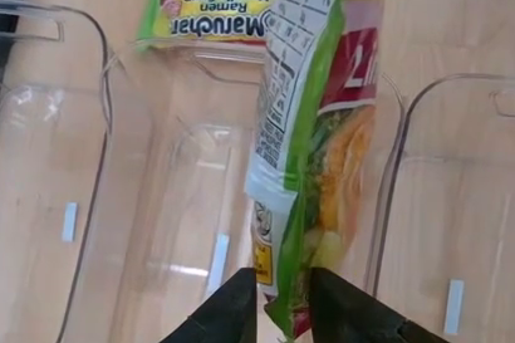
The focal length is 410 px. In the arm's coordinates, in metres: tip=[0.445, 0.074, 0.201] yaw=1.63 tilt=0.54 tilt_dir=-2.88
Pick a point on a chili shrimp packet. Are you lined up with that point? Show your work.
Chili shrimp packet: pixel (202, 15)
Where the gripper would land: (287, 292)
Error right in the picture ≈ -0.067 m
Error up in the picture ≈ 0.210 m
Picture right, in the arm's axes = (cos(yaw), sin(yaw)) = (cos(1.63), sin(1.63)) = (-0.059, 0.998)
Picture up, in the arm's axes = (-sin(yaw), cos(yaw)) = (-0.998, -0.059)
Move = error right × picture right + error up × picture up = -0.067 × (-0.059, 0.998) + 0.210 × (-0.998, -0.059) = (-0.206, -0.079) m
Goal = tip + move = (0.445, 0.074) + (-0.206, -0.079) = (0.239, -0.005) m
Length of the move = √((-0.206)² + (-0.079)²) = 0.221 m
Lined up (within 0.02 m)? 0.221 ≥ 0.02, so no
